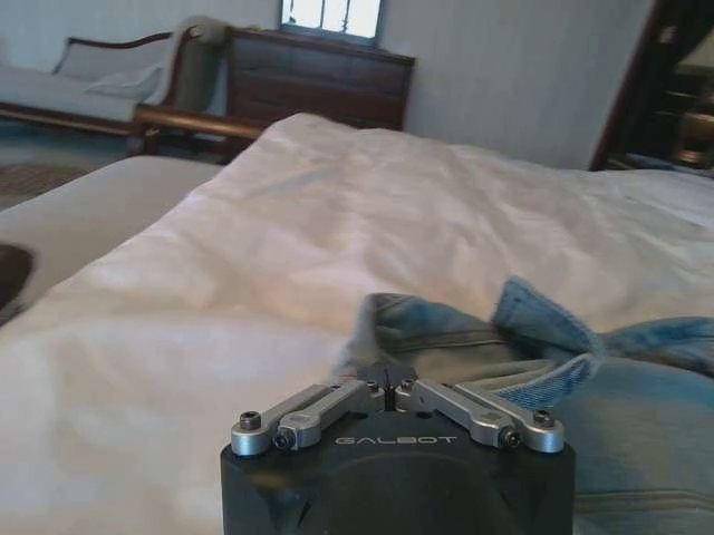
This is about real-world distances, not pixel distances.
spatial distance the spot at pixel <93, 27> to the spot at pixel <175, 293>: 3596 mm
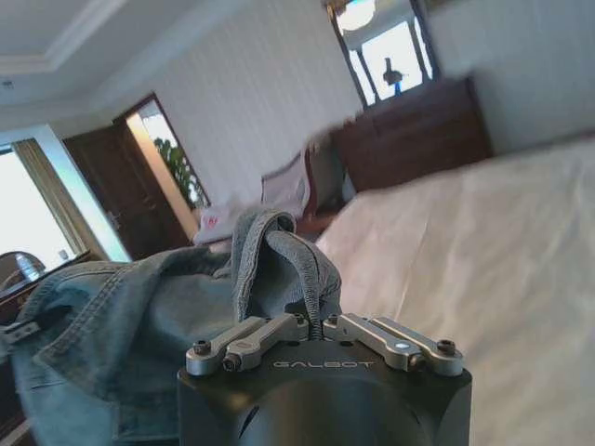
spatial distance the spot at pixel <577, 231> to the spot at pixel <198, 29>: 4057 mm
